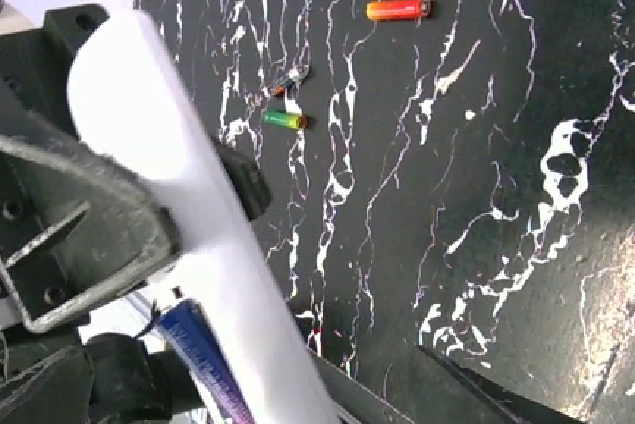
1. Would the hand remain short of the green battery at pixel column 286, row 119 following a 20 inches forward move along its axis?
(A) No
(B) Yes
A
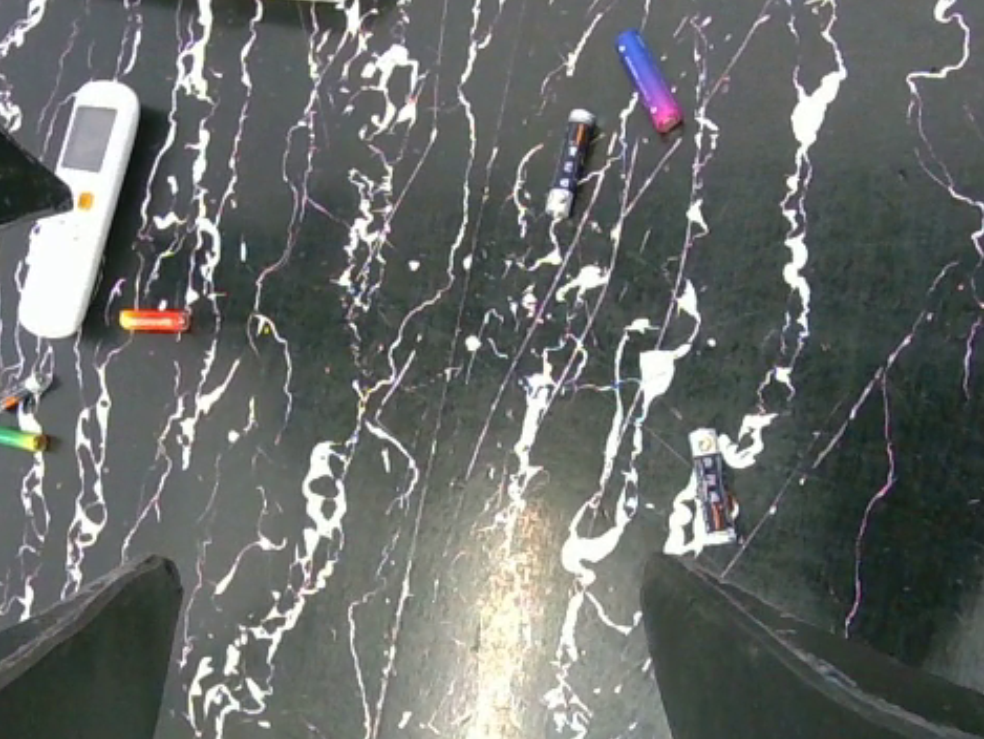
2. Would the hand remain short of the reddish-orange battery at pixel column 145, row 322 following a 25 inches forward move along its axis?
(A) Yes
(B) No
B
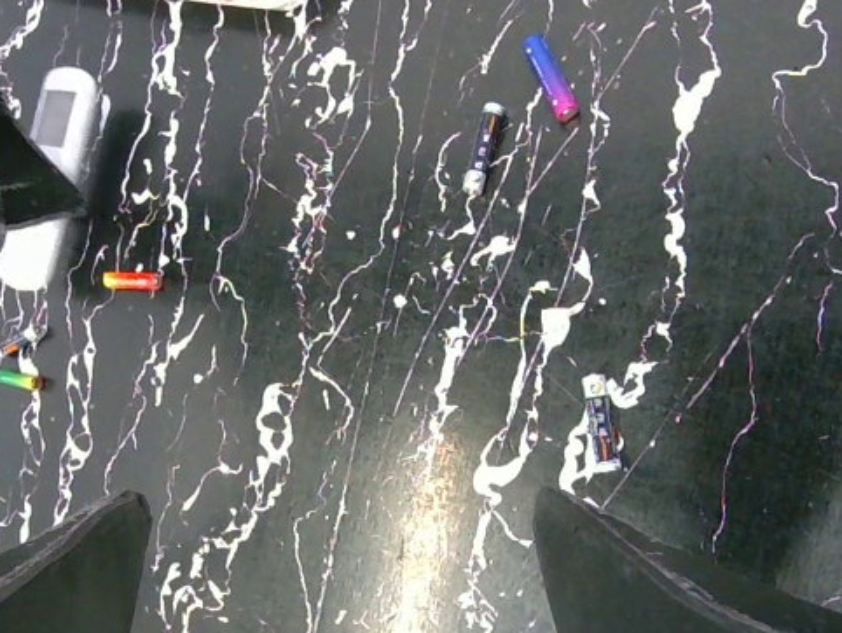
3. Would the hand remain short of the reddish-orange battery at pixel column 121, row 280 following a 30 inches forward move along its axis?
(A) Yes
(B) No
B
